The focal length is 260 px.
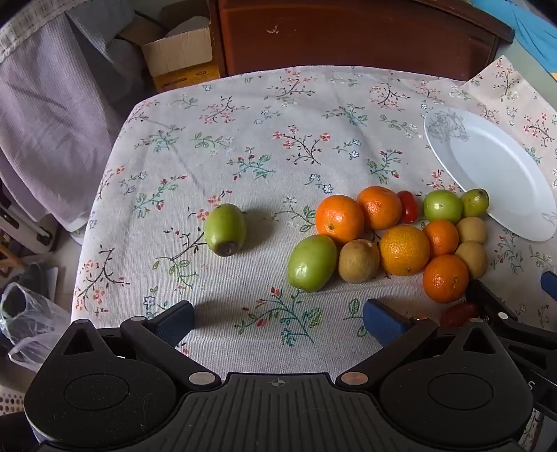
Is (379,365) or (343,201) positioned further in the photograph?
(343,201)

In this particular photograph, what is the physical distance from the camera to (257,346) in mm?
143

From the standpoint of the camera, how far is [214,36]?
9.73 inches

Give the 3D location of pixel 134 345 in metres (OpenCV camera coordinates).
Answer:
(-0.051, 0.037, 0.076)

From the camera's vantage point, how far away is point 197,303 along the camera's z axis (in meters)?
0.156

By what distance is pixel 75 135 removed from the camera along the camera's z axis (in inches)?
12.93

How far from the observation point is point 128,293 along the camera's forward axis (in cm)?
15.8

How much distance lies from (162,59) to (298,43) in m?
0.250

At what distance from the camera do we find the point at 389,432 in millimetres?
40

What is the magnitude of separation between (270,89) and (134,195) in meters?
0.204

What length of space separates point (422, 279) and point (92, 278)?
241mm

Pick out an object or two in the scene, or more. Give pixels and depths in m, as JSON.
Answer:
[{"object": "small red tomato", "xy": [408, 205], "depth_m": 0.175}, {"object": "cardboard box", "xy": [179, 52], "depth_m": 0.340}]

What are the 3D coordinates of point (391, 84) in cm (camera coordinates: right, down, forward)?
(15.5, -21.5, 28.7)

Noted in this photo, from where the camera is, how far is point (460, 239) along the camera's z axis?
0.527ft

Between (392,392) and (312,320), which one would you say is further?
(312,320)

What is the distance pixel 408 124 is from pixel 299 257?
0.219 metres

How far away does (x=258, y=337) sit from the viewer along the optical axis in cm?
14.5

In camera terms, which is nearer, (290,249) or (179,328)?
(179,328)
